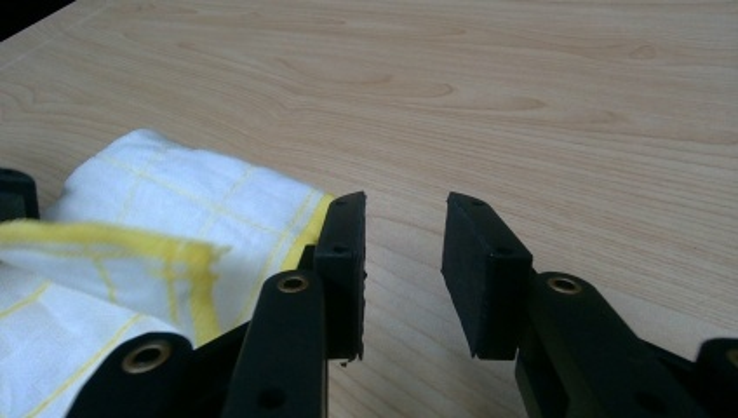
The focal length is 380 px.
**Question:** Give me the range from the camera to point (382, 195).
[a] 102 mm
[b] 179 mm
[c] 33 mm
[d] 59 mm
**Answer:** b

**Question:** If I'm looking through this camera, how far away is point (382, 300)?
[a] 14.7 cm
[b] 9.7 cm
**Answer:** a

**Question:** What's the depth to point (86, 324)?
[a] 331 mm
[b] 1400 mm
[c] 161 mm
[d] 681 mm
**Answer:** c

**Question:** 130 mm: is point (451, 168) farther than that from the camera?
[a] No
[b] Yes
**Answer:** b

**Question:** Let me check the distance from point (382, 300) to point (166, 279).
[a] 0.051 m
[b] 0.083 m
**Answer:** b

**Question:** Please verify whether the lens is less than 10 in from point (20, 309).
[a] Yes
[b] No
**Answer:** a

